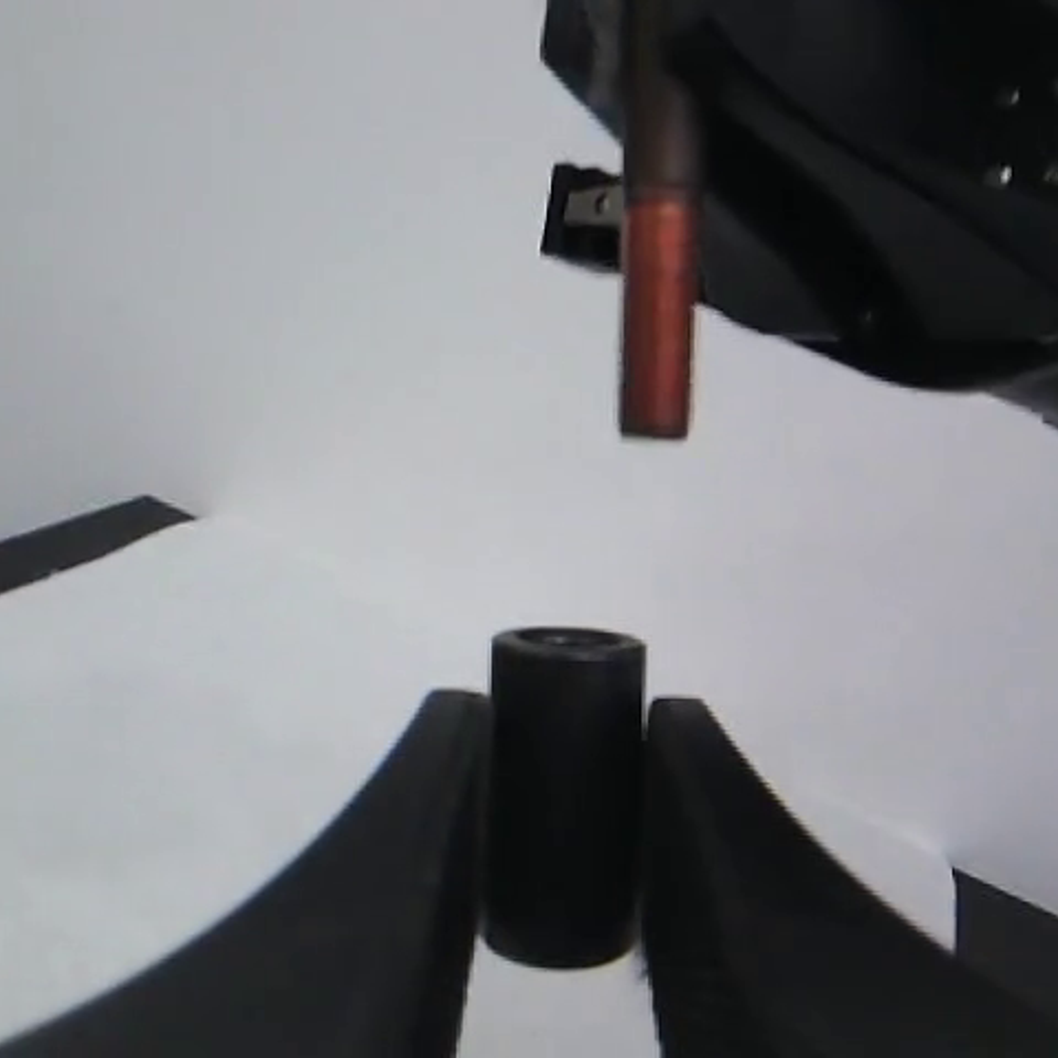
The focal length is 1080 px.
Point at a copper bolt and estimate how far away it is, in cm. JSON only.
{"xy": [655, 267], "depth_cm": 11.8}
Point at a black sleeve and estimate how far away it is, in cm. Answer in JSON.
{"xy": [560, 805], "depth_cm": 11.0}
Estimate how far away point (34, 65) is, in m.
0.798
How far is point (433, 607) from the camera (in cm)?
80.5
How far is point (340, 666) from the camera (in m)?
0.694
